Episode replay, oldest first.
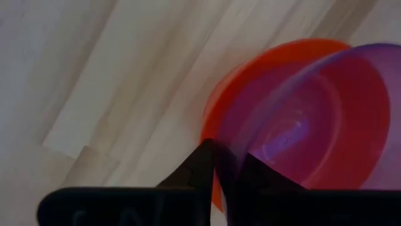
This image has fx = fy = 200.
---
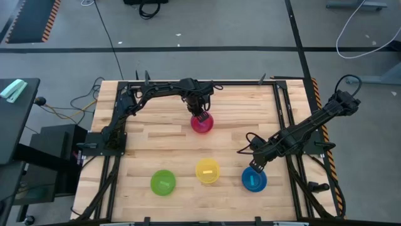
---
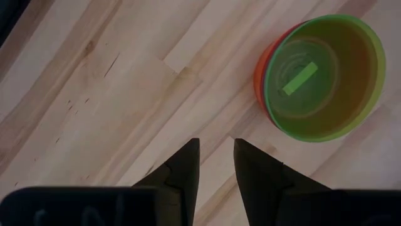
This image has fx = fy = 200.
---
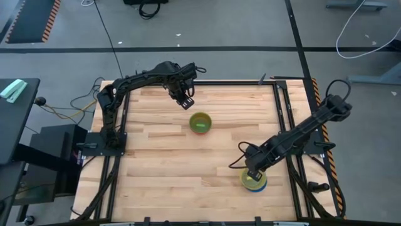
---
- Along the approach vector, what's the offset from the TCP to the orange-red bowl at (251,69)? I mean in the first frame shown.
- about 23 mm
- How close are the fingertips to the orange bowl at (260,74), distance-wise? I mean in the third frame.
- about 115 mm
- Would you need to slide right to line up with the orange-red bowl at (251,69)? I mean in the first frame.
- yes
